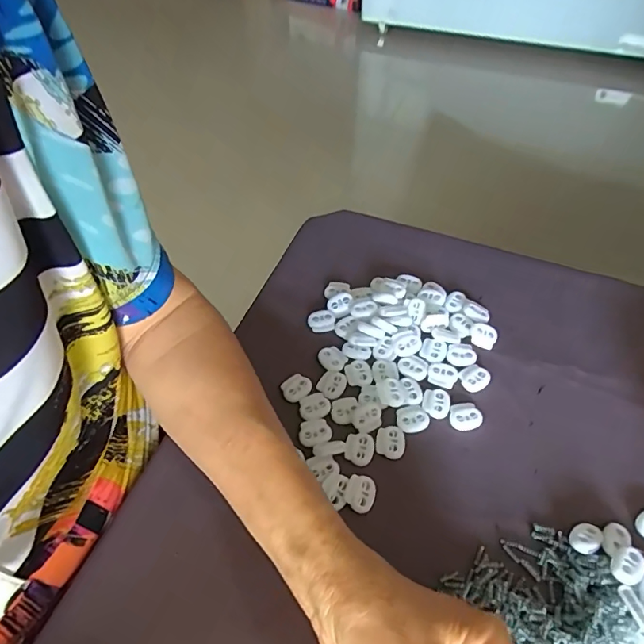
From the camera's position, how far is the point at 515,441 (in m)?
0.328

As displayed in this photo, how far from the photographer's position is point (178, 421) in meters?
0.306

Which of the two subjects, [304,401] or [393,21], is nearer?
[304,401]

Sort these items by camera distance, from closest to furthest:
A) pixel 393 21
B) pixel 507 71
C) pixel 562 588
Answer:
1. pixel 562 588
2. pixel 507 71
3. pixel 393 21

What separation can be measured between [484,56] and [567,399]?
208.0cm

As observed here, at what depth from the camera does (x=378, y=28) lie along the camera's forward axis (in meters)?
2.267

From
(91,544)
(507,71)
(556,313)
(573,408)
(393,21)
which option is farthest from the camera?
(393,21)

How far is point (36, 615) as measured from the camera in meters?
0.275

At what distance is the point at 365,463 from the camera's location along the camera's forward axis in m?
0.314

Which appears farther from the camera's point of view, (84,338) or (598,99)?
(598,99)

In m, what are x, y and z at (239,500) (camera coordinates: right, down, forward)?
(-0.046, 0.098, 0.264)

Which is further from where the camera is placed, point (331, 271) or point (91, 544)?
point (331, 271)

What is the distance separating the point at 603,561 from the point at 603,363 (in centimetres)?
15.1

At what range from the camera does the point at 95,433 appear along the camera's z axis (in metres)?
0.292

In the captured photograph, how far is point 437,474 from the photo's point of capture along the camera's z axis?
0.313m

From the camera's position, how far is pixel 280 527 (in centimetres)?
23.9

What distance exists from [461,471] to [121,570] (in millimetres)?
222

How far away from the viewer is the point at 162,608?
276mm

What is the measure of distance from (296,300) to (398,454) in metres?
0.158

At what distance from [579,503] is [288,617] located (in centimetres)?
19.0

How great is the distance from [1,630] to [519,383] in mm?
357

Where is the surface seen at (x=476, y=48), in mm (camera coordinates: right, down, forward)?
(637, -1128, 1975)

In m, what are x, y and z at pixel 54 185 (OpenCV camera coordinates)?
(-0.124, -0.063, 0.221)
